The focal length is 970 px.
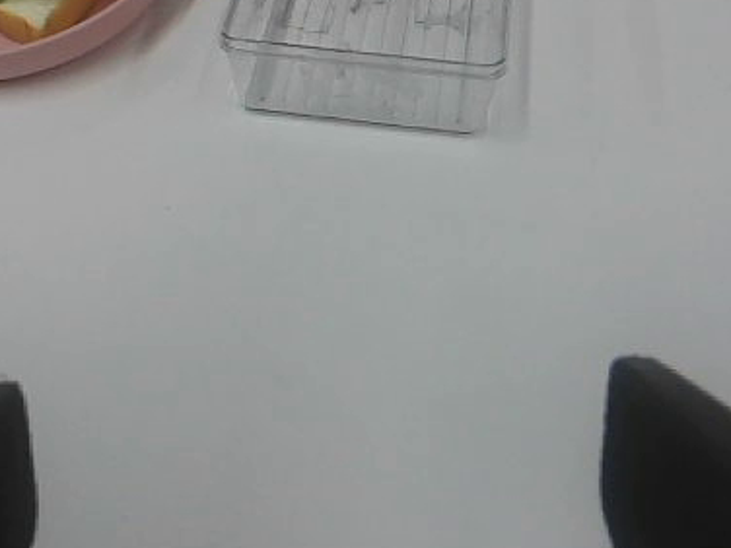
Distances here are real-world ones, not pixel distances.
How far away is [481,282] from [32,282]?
7.69 inches

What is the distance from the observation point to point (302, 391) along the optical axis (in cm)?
39.4

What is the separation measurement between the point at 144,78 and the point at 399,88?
0.136 metres

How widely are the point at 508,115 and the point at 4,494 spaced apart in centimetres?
40.4

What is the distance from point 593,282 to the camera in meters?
0.429

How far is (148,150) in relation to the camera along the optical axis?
463mm

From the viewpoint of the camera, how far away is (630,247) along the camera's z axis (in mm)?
440

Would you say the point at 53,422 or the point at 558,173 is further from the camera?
the point at 558,173

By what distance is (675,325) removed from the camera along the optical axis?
1.372 feet

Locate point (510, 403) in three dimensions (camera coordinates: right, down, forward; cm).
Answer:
(5.7, 5.0, 39.5)

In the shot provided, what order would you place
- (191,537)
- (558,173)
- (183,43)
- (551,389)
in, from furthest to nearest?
(183,43), (558,173), (551,389), (191,537)

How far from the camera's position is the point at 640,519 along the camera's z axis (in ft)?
0.376

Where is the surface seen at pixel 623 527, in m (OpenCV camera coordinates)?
(0.030, 0.029, 0.120)

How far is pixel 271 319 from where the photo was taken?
16.24 inches

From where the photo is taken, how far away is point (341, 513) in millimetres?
367

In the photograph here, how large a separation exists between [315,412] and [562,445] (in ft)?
0.312

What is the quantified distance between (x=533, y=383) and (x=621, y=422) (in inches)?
11.24

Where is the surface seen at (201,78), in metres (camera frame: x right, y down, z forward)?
(-0.085, -0.101, 0.492)

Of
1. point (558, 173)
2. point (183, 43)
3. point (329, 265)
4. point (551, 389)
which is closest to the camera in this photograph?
point (551, 389)

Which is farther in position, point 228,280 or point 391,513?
point 228,280

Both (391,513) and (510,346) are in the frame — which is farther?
(510,346)

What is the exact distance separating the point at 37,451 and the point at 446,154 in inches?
8.92

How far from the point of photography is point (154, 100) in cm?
48.2
